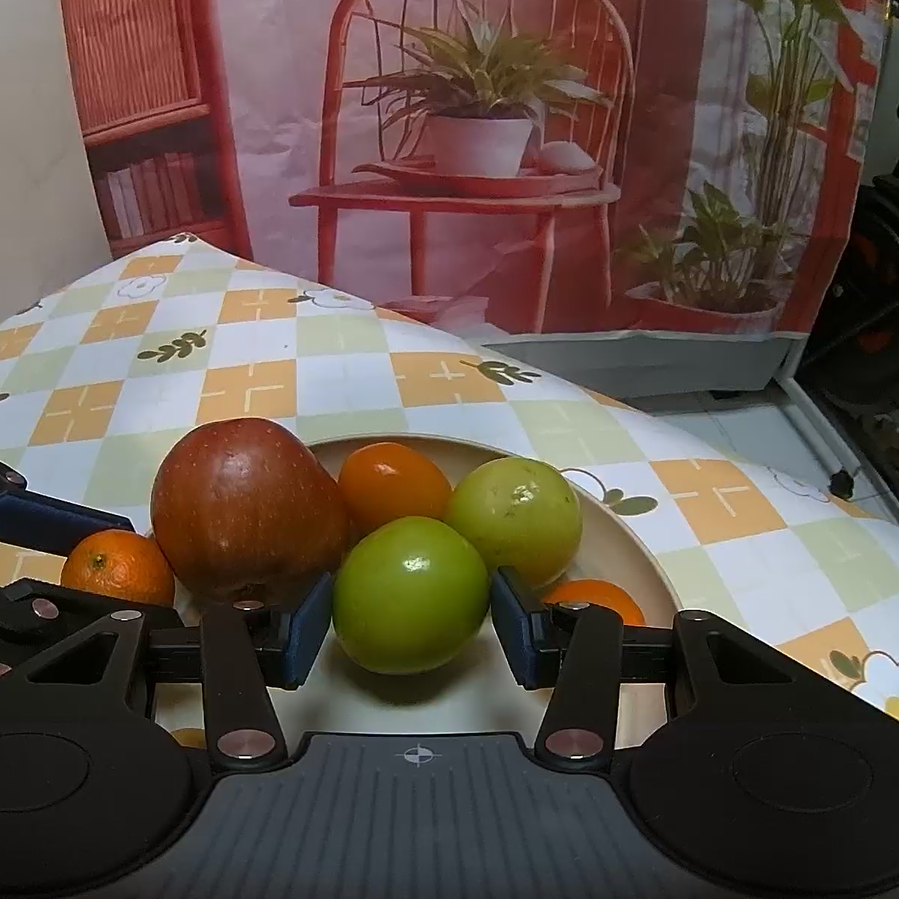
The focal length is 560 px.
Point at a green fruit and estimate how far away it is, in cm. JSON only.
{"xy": [516, 510], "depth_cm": 17.3}
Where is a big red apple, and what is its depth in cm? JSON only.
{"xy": [246, 507], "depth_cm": 15.7}
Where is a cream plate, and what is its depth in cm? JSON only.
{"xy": [624, 548], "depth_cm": 18.2}
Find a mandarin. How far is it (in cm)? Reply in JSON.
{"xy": [117, 570], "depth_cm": 14.4}
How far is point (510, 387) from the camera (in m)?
0.30
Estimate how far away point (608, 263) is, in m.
0.79
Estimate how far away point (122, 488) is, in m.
0.24
